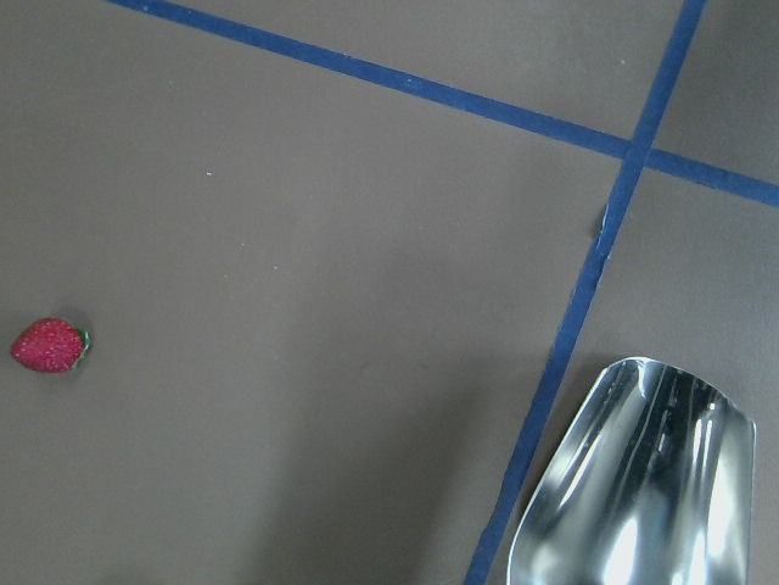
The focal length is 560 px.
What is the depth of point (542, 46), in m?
0.289
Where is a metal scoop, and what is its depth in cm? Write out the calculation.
Position in the image: (642, 500)
Edges: (546, 469), (752, 481)
Apparent size = sqrt((752 - 546)^2 + (481 - 469)^2) = 206 px
Actual size: about 9.2 cm
Distance from the camera = focal length * actual size / apparent size = 560 * 9.2 / 206 = 25.0 cm
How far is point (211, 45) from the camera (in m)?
0.320
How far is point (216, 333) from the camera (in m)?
0.314
